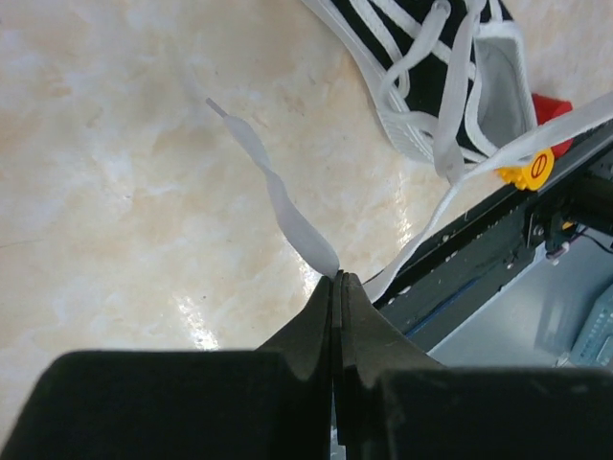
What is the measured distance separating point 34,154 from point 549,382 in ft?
0.681

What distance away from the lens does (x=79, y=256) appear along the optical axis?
213 mm

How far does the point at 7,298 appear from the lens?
203 millimetres

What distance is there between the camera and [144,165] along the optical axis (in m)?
0.210

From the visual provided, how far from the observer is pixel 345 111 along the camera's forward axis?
10.29 inches

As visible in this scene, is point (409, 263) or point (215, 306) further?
point (409, 263)

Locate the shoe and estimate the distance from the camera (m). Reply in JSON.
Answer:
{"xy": [440, 67], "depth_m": 0.195}

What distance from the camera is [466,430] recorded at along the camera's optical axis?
2.9cm

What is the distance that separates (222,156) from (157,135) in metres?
0.036

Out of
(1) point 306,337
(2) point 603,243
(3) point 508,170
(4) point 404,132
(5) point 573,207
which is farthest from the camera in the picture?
(2) point 603,243

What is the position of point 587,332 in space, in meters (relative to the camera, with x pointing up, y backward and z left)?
(-0.207, -0.787, -0.568)

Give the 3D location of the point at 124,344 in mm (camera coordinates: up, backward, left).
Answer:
(-67, -249, 105)

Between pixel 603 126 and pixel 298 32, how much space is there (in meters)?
0.458

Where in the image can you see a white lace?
[285,207]

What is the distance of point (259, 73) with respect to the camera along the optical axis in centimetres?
22.0

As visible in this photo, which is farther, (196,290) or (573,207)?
(573,207)

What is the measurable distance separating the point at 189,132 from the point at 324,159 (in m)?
0.089

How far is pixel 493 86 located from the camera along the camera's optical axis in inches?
9.30

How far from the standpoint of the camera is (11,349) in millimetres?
215
